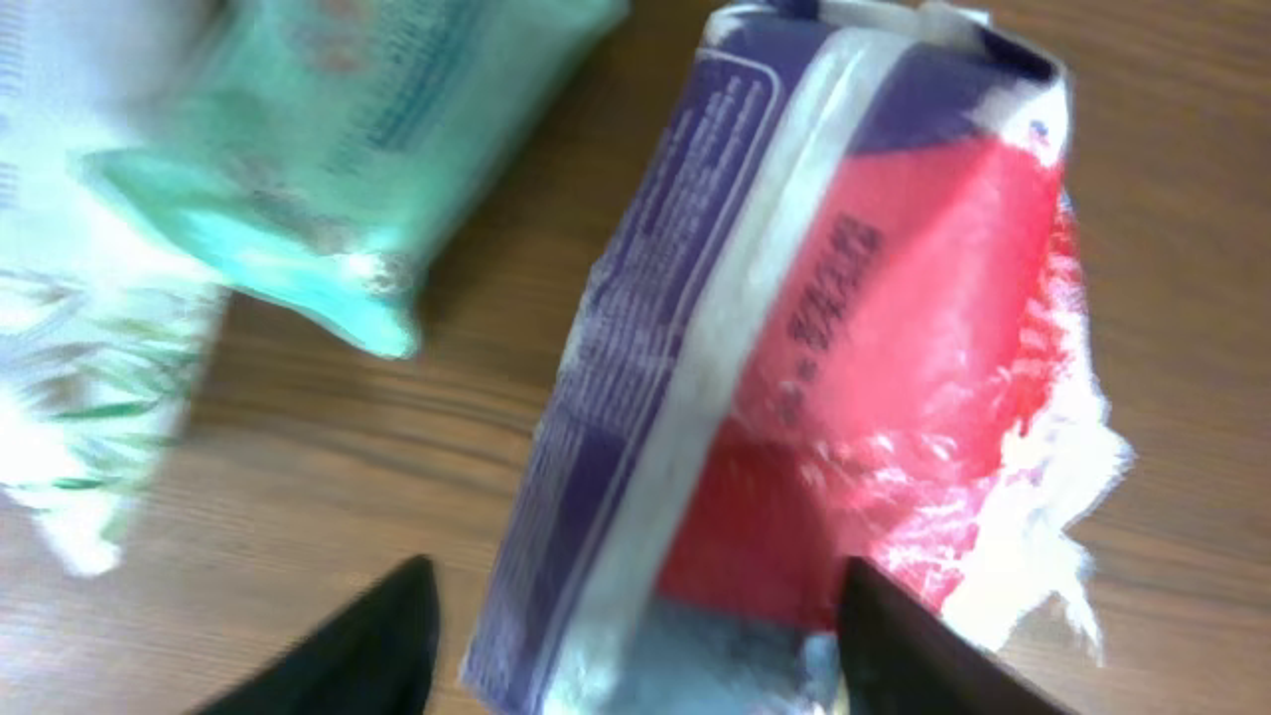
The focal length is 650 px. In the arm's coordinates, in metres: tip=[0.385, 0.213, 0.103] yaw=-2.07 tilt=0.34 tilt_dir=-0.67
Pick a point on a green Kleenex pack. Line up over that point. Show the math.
Green Kleenex pack: at (360, 108)
Where the gripper would land: (628, 592)
Offset right in the image ≈ -0.062 m
Offset up in the image ≈ 0.088 m
Image right, in the arm's axes = (cos(yaw), sin(yaw)) = (cos(-2.07), sin(-2.07)) = (-0.479, -0.878)
Image up, in the arm's axes = (-sin(yaw), cos(yaw)) = (0.878, -0.479)
Move = offset right × image right + offset up × image up = -0.062 × (-0.479, -0.878) + 0.088 × (0.878, -0.479) = (0.107, 0.012) m
New position = tip + move = (0.385, 0.213) + (0.107, 0.012) = (0.492, 0.225) m
Distance to move = √(0.107² + 0.012²) = 0.108 m
Lined up before moving (within 0.02 m)? 0.108 ≥ 0.02, so no
